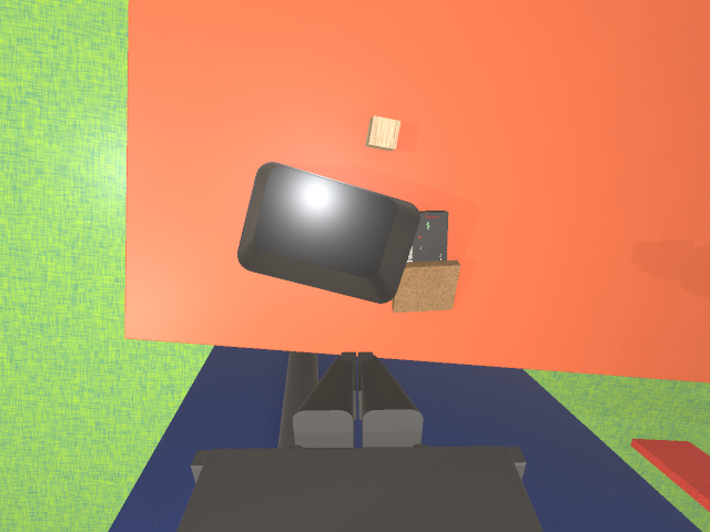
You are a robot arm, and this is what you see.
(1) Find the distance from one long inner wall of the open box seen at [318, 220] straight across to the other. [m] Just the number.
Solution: 0.121
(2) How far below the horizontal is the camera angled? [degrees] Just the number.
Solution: 76
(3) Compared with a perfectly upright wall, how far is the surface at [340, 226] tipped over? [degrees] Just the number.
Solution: 90
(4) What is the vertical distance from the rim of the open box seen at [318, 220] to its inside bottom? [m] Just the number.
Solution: 0.116
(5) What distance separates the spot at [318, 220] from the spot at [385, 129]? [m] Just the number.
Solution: 0.152
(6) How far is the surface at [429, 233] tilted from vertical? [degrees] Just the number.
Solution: 90
